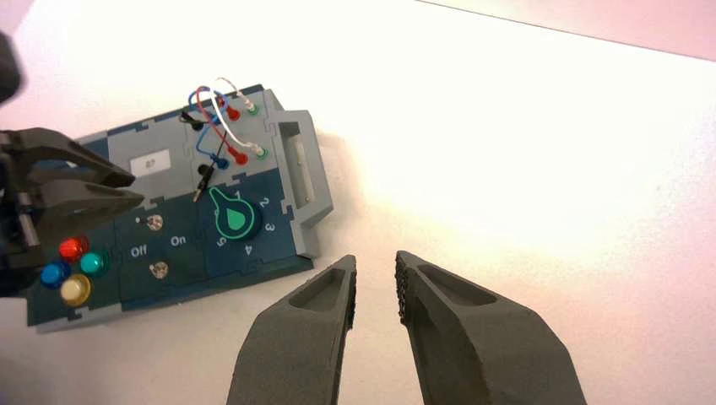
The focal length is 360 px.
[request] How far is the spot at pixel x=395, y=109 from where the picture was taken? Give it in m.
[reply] ~0.491 metres
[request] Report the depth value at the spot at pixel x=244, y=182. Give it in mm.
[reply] ~397 millimetres
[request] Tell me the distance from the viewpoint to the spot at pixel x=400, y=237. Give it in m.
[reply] ~0.451 metres
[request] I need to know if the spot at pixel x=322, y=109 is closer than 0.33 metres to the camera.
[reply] nope
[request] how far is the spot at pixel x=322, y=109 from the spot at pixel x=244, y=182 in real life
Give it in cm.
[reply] ~17.1 centimetres
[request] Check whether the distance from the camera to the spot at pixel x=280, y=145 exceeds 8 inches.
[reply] yep
